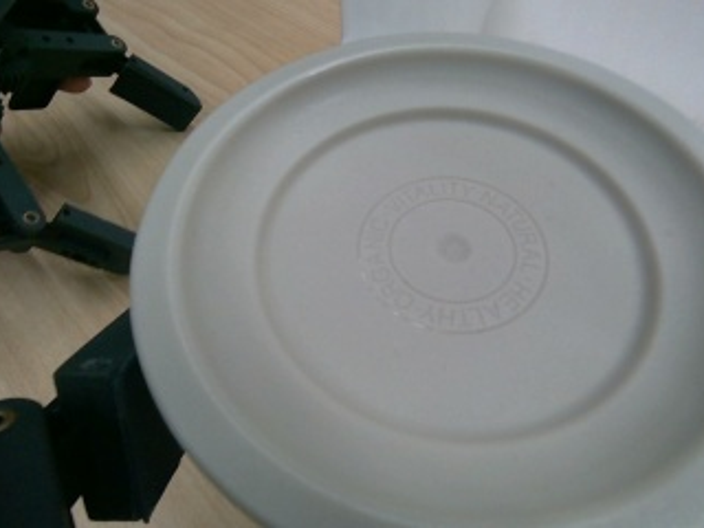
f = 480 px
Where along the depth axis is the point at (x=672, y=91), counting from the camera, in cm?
about 23.3 cm
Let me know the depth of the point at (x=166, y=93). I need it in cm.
about 25.4 cm
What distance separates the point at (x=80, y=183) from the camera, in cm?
about 25.5 cm
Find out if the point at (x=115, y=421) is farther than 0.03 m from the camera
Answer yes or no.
yes
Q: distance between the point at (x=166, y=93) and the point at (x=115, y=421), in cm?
about 22.6 cm
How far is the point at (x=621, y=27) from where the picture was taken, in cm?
about 23.6 cm
